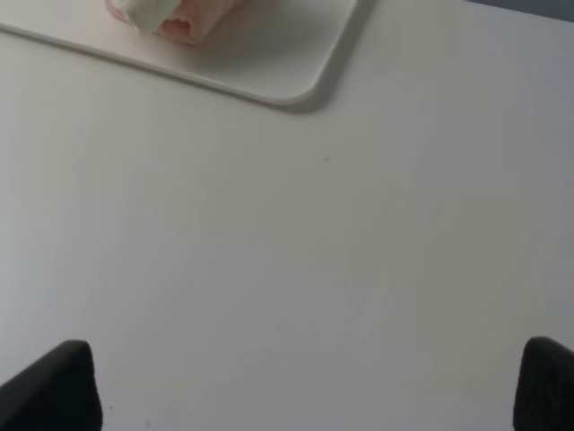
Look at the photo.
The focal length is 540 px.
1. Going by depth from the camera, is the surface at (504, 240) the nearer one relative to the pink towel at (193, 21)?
Yes
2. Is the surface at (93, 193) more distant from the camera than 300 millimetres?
Yes
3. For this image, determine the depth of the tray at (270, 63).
538 millimetres
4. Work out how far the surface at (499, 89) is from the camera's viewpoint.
520 millimetres
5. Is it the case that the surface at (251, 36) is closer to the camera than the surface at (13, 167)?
No
